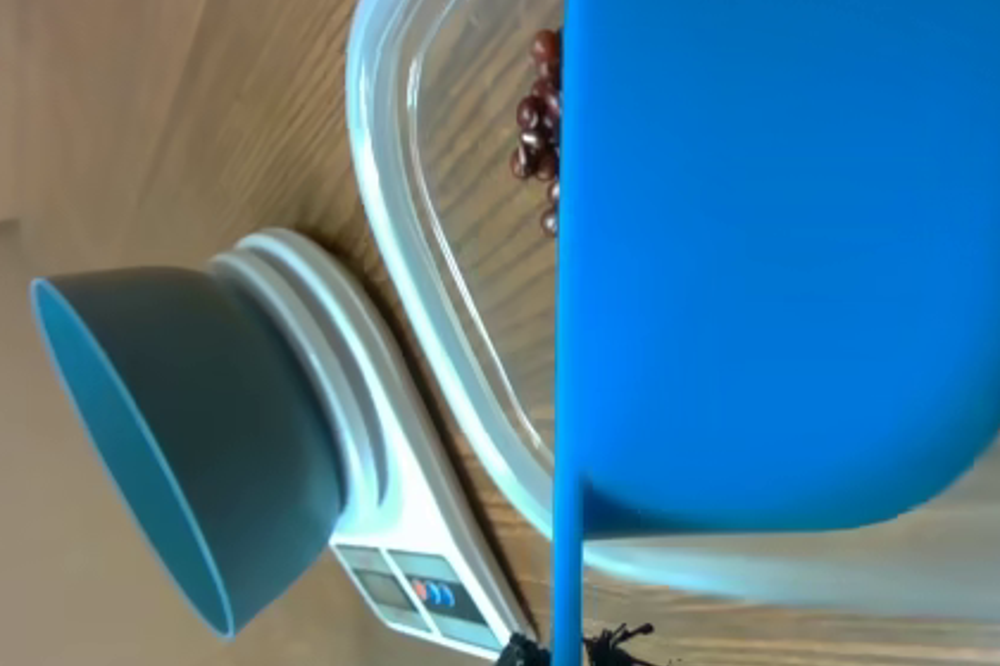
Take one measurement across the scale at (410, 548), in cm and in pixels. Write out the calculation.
Actual size ~ 21.3 cm
Opposite edges: (264, 232), (457, 648)
Size in pixels = sqrt((457 - 264)**2 + (648 - 232)**2) = 459 px
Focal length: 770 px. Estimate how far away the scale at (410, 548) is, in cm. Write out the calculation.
Depth = focal length * actual size / size in pixels = 770 * 21.3 / 459 = 35.7 cm
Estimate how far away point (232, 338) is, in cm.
29.0
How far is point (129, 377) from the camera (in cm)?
25.8
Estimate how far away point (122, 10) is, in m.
0.412
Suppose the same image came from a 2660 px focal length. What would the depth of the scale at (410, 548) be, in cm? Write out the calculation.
Depth = focal length * actual size / size in pixels = 2660 * 21.3 / 459 = 123.4 cm
